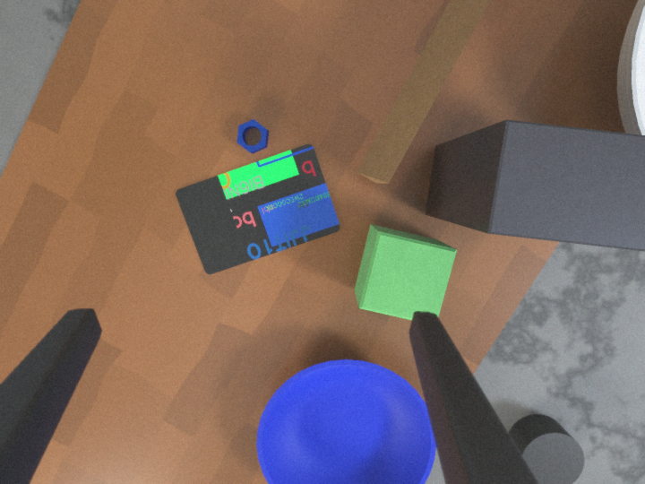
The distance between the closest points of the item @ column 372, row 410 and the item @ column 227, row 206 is 7 cm.
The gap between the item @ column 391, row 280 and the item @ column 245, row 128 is 8 cm.
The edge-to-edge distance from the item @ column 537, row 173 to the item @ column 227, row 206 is 5 cm.
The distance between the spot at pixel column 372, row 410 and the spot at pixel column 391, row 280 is 10 cm.
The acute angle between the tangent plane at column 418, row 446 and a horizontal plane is 52°.
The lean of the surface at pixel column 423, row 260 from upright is 90°.
